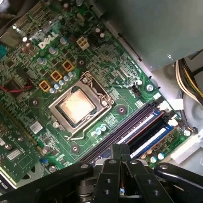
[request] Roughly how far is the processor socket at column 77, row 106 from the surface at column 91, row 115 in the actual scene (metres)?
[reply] 0.019
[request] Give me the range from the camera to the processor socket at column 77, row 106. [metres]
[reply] 0.210
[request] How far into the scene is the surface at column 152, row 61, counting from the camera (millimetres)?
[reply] 185
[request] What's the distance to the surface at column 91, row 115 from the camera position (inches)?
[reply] 8.2
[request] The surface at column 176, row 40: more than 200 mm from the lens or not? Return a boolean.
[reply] false
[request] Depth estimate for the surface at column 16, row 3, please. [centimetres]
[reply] 14.7
